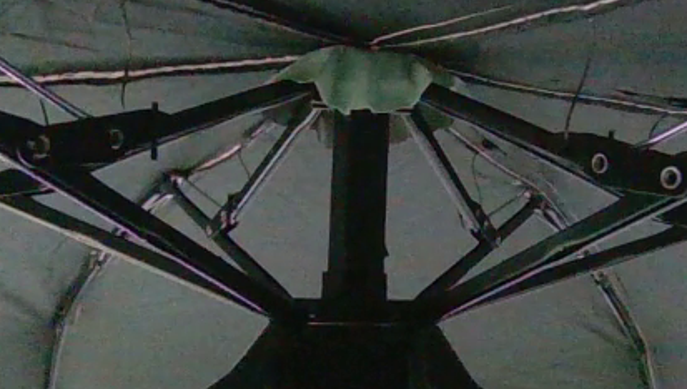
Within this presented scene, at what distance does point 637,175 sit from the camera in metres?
0.113

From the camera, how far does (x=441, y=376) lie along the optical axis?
4.10 inches

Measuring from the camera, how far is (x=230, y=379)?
10.7cm

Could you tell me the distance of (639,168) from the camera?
11.3 centimetres
